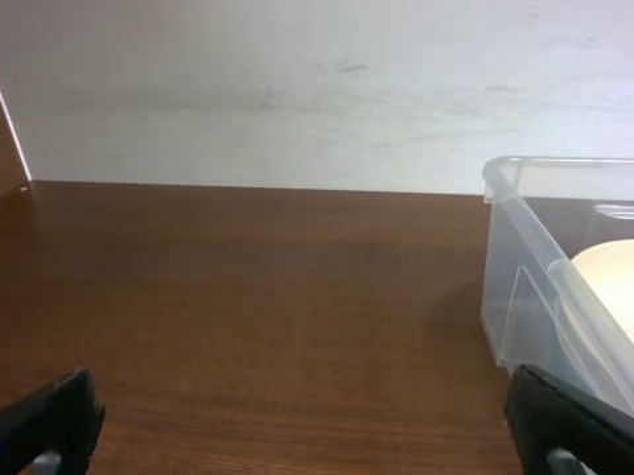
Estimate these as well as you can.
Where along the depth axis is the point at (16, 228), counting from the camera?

55.0 centimetres

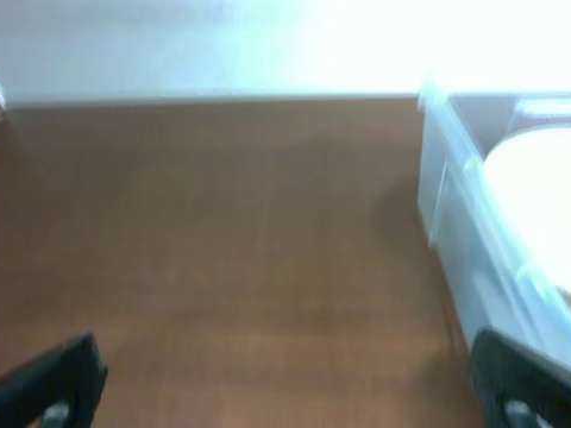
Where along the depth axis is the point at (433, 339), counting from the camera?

28.7 centimetres

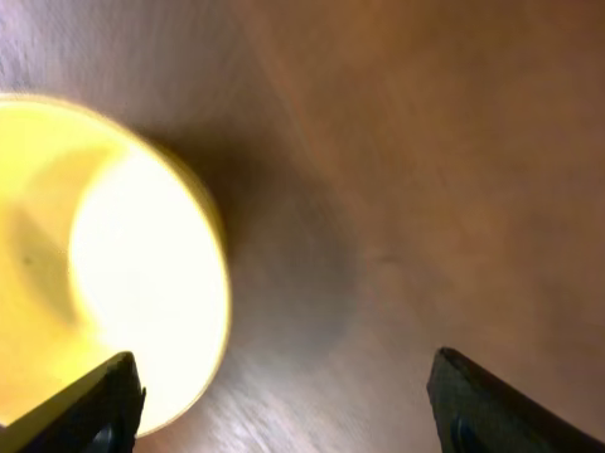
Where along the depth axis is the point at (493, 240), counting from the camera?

16.4 centimetres

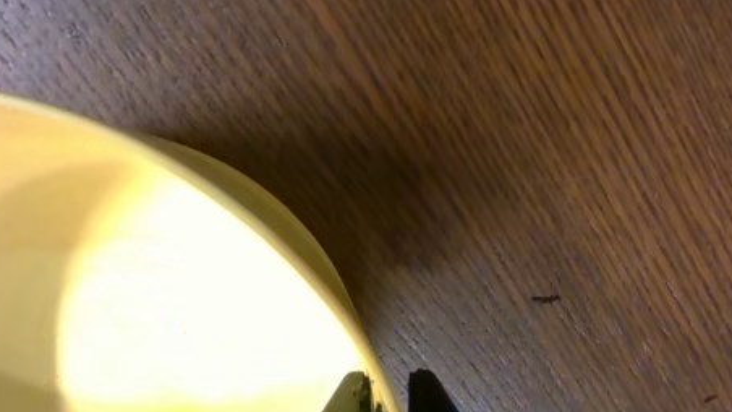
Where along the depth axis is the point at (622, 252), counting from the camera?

11.1 centimetres

